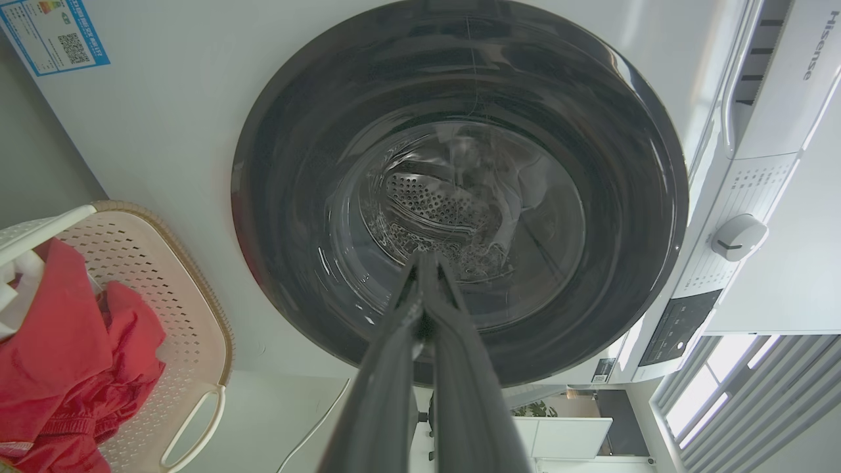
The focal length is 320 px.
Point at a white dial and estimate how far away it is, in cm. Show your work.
Location: (738, 237)
Edges: (725, 222), (751, 251)
Apparent span = √((751 - 725)² + (251 - 222)²) = 39 px
Actual span ≈ 4.6 cm
Distance from the camera = focal length × actual span / apparent span = 320 × 4.6 / 39 = 37.7 cm
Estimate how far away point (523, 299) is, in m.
0.429
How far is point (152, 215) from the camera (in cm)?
37.6
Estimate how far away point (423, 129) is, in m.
0.316
